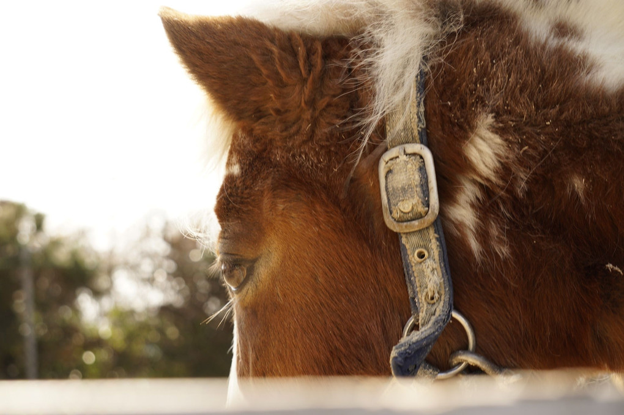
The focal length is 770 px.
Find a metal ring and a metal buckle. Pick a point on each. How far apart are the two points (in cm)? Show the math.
Metal ring: at (468, 334), depth: about 47.7 cm
Metal buckle: at (430, 185), depth: about 47.3 cm
Difference across the image: about 9.6 cm
Depth difference = 47.7 - 47.3 = 0.4 cm
Straight-line distance = sqrt(difference across the image^2 + depth difference^2) = sqrt(9.6^2 + 0.4^2) = 9.6 cm
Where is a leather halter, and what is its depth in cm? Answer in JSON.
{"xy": [416, 232], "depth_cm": 48.1}
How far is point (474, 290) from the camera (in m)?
0.482
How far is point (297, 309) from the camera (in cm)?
51.9
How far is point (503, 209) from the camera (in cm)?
47.2
